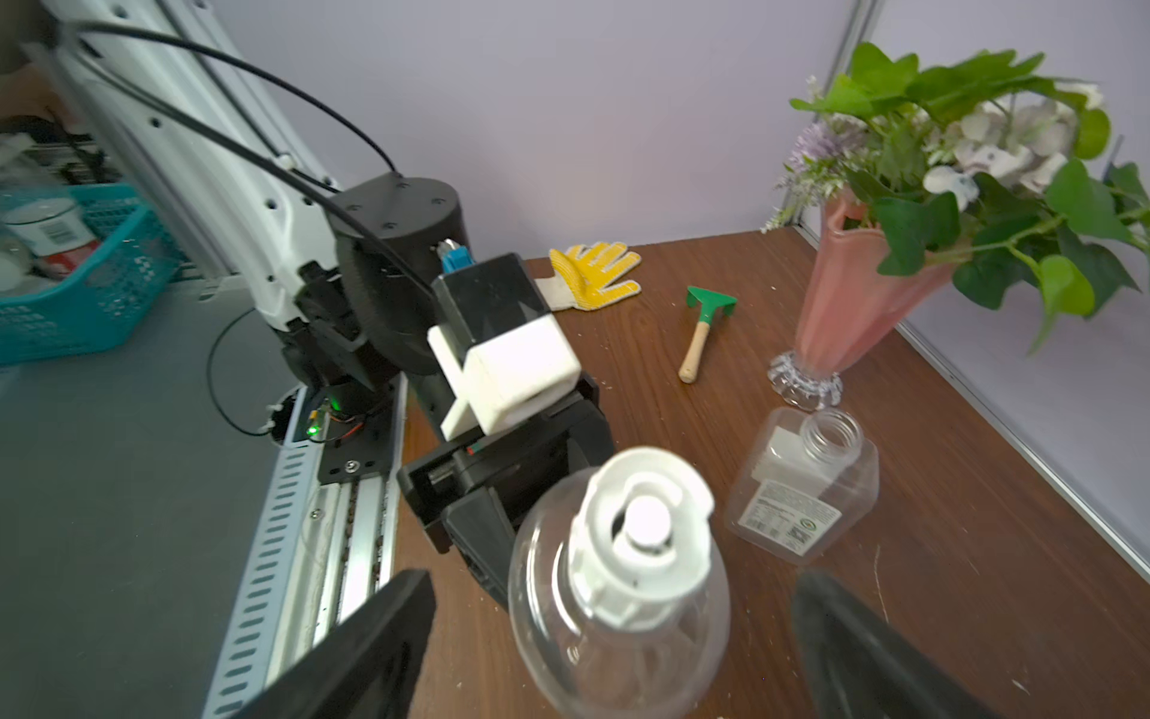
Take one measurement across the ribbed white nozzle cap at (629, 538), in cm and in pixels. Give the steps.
True span ≈ 2.9 cm
Endpoints: (570, 535), (711, 543)
Apparent span = √((711 − 570)² + (543 − 535)²) = 141 px
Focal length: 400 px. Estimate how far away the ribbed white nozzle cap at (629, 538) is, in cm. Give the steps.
Distance from the camera = focal length × true span / apparent span = 400 × 2.9 / 141 = 8.2 cm
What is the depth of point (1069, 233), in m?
0.267
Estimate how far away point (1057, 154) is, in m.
0.273
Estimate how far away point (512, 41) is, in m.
0.536
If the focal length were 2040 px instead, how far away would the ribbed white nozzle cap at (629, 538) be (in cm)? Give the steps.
Distance from the camera = focal length × true span / apparent span = 2040 × 2.9 / 141 = 42.0 cm
